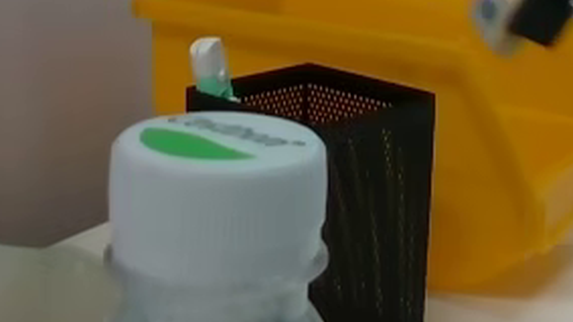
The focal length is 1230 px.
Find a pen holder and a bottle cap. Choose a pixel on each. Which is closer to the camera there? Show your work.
Pen holder: at (375, 126), depth: about 45.7 cm
Bottle cap: at (217, 193), depth: about 16.9 cm
Comparison: 16.9 < 45.7
Answer: bottle cap
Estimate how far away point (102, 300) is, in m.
0.433
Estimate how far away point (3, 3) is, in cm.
62.4
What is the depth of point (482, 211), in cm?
54.3
